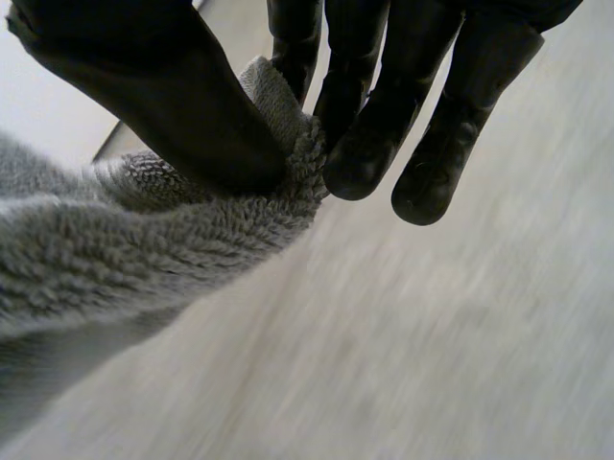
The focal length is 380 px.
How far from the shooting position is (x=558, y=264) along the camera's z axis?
504 mm

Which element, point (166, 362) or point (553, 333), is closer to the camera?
point (553, 333)

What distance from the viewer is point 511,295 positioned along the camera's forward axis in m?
0.51

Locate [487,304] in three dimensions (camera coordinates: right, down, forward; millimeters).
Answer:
(251, 106, 512)

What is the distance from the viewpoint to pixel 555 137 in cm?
57.0

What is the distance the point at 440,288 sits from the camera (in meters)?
0.54

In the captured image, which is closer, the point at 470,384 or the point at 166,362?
the point at 470,384

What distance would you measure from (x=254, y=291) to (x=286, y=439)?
0.22 m

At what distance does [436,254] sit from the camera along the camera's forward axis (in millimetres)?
560

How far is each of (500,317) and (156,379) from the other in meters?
0.53

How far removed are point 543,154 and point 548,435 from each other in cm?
38.4

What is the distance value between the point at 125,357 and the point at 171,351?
3.52 inches

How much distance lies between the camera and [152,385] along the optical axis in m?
0.61

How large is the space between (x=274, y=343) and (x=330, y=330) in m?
0.09

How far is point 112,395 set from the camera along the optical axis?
0.62 metres

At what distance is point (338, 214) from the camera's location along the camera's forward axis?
2.093 ft

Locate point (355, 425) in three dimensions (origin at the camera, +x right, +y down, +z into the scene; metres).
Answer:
(0.069, 0.264, 0.498)

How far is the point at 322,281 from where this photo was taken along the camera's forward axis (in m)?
0.60

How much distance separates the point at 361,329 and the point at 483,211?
25.3cm

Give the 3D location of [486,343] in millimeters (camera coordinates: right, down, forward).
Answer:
(240, 153, 493)
